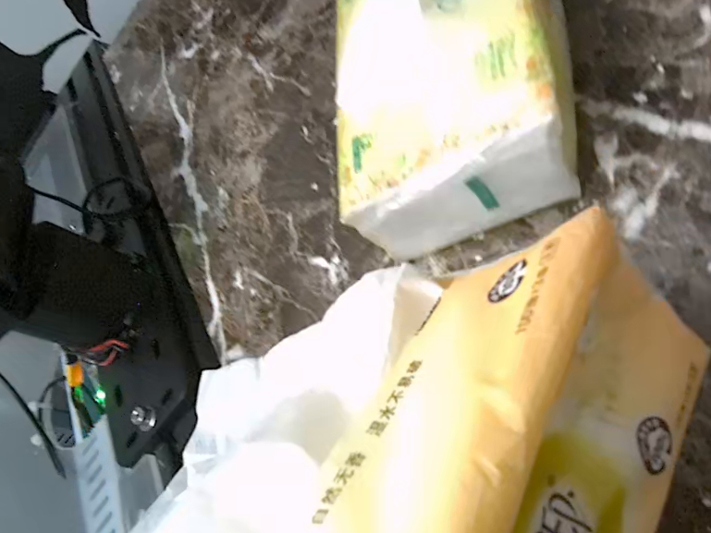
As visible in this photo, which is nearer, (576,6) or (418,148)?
(418,148)

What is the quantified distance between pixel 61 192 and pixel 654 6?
1.575 ft

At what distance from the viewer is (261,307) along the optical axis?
13.37 inches

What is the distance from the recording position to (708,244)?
197 mm

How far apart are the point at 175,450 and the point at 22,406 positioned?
0.184 metres

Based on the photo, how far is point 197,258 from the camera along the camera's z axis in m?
0.396

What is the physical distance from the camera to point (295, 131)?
371mm

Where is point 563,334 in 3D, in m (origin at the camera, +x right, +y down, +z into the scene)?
(0.035, 0.011, 0.101)

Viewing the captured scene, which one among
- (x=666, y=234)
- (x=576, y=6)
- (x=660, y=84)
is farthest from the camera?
(x=576, y=6)

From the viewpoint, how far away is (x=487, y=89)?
0.695 ft

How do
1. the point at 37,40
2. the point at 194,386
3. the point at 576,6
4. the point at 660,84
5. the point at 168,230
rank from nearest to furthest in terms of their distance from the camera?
the point at 660,84 → the point at 576,6 → the point at 194,386 → the point at 168,230 → the point at 37,40

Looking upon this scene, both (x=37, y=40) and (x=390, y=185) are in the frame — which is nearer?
(x=390, y=185)

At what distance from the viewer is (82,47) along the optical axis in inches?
25.00

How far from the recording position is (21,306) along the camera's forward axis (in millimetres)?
350

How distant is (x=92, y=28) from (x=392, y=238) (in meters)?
0.491

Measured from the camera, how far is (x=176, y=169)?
451 mm

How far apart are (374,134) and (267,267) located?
0.129 metres

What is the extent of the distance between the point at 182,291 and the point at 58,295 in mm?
67

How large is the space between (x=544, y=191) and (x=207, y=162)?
0.851ft

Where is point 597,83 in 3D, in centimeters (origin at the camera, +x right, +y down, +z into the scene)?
(9.6, -6.6, 24.6)

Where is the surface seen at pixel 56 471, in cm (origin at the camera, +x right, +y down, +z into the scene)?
(-19.5, 12.9, 41.8)

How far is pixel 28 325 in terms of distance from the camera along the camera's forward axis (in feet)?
1.186

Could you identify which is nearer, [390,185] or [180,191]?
[390,185]
